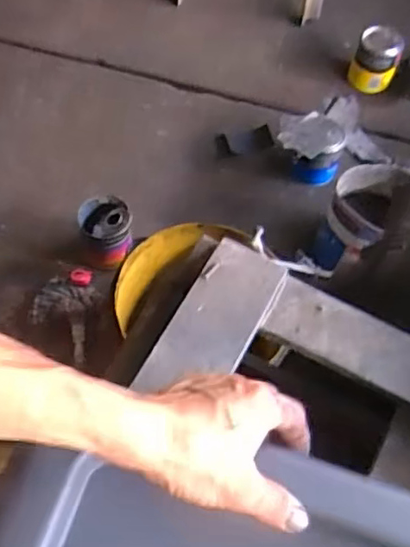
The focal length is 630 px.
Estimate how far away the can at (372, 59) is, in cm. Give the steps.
Opposite edges: (388, 26), (362, 93)
Physical size ≈ 18.2 cm
Size in the image = √((388 - 362)² + (93 - 26)²) = 72 px
Distance = focal length · physical size / size in the image = 630 · 18.2 / 72 = 159.2 cm
